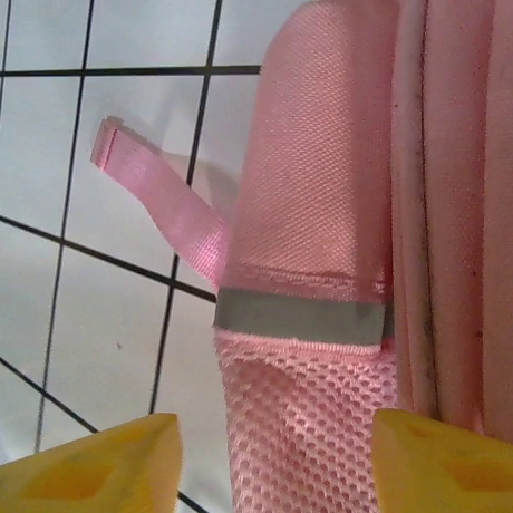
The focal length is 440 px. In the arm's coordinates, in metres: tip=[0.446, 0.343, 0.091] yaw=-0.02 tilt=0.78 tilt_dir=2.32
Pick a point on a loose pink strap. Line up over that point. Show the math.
Loose pink strap: pixel (161, 206)
Going straight down, the gripper lands at: (346, 401)
Offset right in the picture ≈ -0.106 m
Offset up in the picture ≈ 0.074 m
Picture right, in the arm's axes = (cos(yaw), sin(yaw)) = (cos(-0.02), sin(-0.02)) = (1.000, -0.020)
Picture up, in the arm's axes = (-sin(yaw), cos(yaw)) = (0.020, 1.000)
Move = offset right × picture right + offset up × picture up = -0.106 × (1.000, -0.020) + 0.074 × (0.020, 1.000) = (-0.105, 0.076) m
Goal = tip + move = (0.446, 0.343) + (-0.105, 0.076) = (0.341, 0.419) m
Distance to move = √((-0.105)² + 0.076²) = 0.130 m
Already lined up (within 0.02 m)? 0.130 ≥ 0.02, so no
